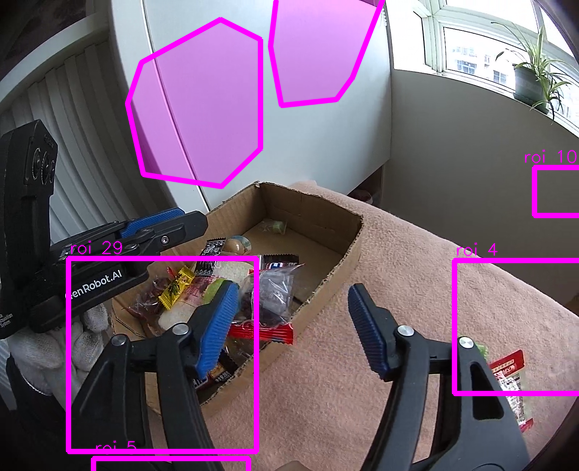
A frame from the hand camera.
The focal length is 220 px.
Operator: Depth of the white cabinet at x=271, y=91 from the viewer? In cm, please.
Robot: about 29.8cm
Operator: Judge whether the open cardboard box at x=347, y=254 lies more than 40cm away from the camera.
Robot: no
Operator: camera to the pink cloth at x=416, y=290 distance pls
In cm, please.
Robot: about 20.8cm
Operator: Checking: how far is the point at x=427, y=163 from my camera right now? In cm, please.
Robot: about 59.5cm
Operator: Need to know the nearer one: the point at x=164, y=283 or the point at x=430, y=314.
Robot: the point at x=430, y=314
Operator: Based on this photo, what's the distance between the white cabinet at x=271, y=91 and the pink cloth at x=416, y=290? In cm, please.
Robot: about 33.7cm
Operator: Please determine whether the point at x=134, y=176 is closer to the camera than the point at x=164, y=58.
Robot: no
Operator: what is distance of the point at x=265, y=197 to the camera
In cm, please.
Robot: about 31.4cm
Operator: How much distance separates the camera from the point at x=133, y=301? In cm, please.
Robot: about 20.4cm
